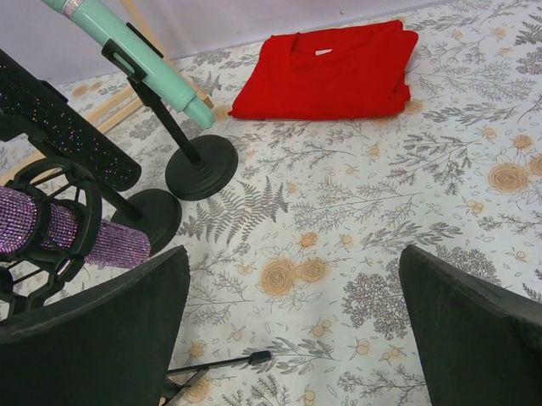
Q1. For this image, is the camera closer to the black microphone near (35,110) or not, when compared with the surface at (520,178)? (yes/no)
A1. yes

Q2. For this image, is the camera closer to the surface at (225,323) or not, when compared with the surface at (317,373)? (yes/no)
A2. no

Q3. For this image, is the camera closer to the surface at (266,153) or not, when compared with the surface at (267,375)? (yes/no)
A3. no

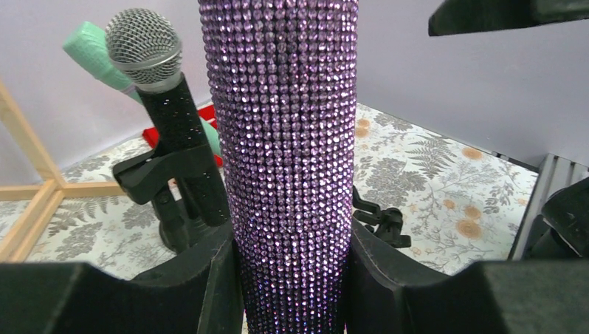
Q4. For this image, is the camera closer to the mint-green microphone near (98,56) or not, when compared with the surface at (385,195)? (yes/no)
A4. yes

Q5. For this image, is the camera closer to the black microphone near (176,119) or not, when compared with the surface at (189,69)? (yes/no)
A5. yes

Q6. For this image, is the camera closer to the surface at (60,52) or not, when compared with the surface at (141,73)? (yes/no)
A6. no

